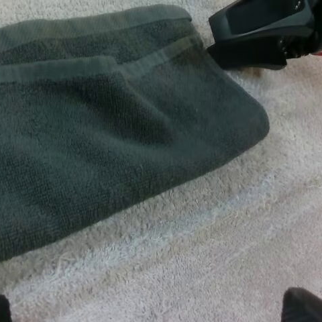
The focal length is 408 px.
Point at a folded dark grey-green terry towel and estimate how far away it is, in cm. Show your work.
Location: (73, 134)
Edges: (32, 20), (106, 216)
Size in pixels = sqrt((106 - 32)^2 + (216 - 20)^2) = 210 px
True size: about 14.7 cm
Distance = focal length * true size / size in pixels = 408 * 14.7 / 210 = 28.6 cm
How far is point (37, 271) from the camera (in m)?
0.242
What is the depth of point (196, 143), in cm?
32.3
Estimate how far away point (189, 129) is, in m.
0.325
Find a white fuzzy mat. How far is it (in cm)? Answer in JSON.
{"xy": [206, 255], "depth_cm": 30.4}
